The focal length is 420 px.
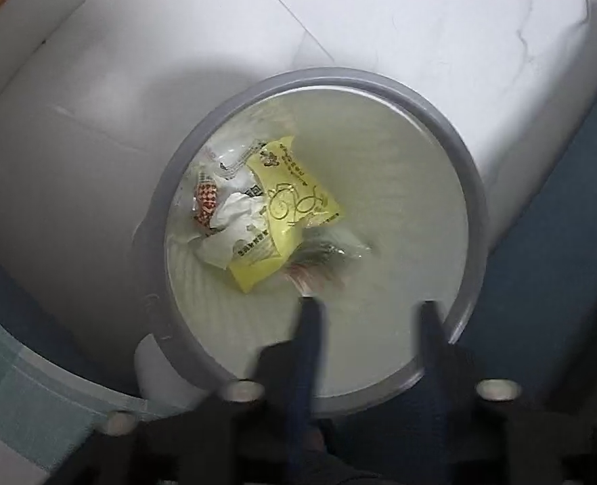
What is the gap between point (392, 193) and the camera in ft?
1.007

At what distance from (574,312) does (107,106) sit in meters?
0.512

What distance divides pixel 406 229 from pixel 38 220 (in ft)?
1.198

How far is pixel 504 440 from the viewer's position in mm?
62

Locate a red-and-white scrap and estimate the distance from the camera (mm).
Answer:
(206, 197), 381 mm

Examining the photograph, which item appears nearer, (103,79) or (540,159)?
(103,79)

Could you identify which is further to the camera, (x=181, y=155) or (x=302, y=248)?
(x=302, y=248)

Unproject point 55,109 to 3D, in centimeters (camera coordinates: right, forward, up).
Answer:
(-25.7, 36.1, 12.8)

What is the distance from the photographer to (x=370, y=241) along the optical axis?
0.348 metres

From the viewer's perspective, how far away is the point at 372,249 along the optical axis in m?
0.344

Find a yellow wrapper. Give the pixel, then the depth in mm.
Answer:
(293, 211), 394 mm

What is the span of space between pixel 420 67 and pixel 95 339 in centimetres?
49.5

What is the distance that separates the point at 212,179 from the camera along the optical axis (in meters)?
0.377

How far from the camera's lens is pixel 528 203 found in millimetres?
531

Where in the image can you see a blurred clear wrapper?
(327, 268)

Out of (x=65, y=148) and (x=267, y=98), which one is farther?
(x=65, y=148)

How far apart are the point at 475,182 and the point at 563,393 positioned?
220 mm

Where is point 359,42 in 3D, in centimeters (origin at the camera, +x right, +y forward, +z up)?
(6.4, 43.3, 22.7)

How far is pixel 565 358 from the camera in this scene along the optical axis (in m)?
0.317

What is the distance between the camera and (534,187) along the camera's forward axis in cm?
54.2
